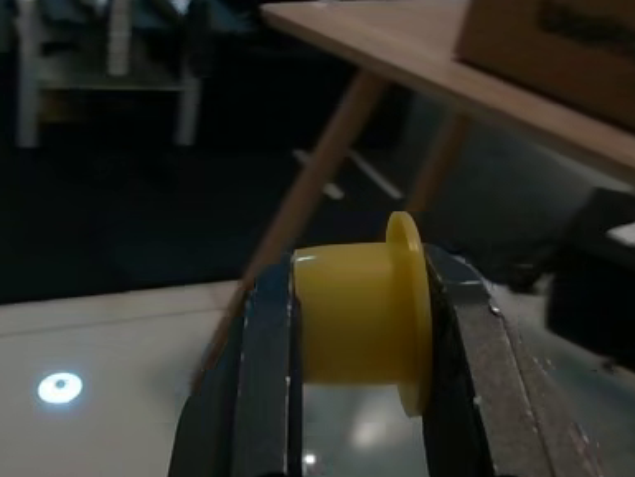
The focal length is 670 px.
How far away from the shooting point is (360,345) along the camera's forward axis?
0.097 meters

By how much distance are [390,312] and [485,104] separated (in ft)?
2.357

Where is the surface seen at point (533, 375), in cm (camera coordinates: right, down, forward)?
(2.4, 1.5, 7.8)

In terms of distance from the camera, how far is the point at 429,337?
0.090 meters

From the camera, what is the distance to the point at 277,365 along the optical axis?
81 millimetres

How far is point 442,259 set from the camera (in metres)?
0.099

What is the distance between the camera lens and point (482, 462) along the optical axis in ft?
0.234

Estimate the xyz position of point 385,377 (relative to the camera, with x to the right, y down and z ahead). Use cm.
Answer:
(1.0, 2.0, 10.0)

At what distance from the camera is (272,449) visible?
0.069 m

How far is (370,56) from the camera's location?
84.0cm

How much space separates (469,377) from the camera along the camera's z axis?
8.0cm

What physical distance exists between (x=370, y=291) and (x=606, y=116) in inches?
30.94

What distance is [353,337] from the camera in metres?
0.097

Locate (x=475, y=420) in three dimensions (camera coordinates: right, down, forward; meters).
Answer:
(0.017, 0.020, 0.075)
